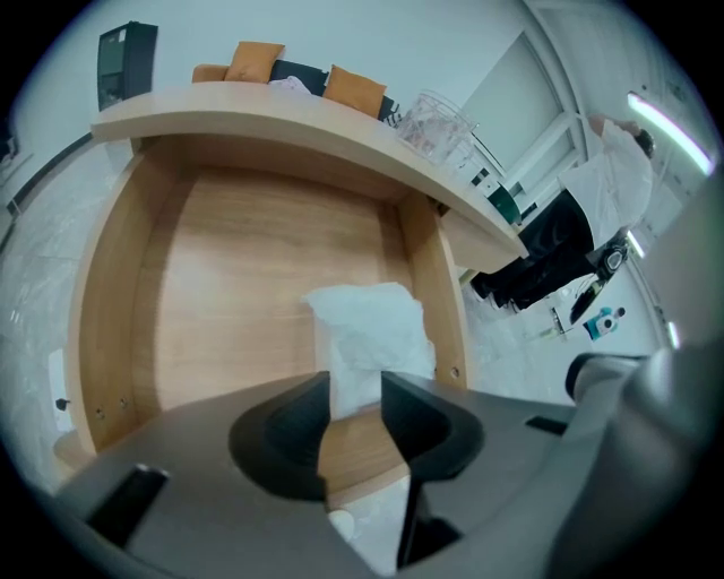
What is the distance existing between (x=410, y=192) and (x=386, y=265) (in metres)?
0.130

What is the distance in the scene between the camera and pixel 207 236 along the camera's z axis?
0.439 ft

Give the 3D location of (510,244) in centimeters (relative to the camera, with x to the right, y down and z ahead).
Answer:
(29.0, -8.6, 26.1)

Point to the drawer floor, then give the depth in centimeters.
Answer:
(236, 282), 13.8 centimeters

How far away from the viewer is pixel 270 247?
162mm

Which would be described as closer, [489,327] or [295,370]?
[295,370]

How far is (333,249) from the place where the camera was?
0.636ft

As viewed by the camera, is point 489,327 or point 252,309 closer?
point 252,309

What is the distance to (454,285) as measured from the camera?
0.589 ft

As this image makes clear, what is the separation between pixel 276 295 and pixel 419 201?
22.4cm

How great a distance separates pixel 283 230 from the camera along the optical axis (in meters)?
0.173

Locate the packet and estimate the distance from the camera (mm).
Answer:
[368, 327], 121 mm

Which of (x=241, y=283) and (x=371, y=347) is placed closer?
(x=371, y=347)

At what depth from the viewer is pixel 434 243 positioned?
202 mm

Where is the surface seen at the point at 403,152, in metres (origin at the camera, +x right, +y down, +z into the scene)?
(0.049, -0.157, 0.161)

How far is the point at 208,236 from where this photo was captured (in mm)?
135

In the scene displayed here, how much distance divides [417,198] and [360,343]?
22.2 centimetres

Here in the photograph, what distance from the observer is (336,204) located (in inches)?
8.49

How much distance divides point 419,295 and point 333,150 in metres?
0.192
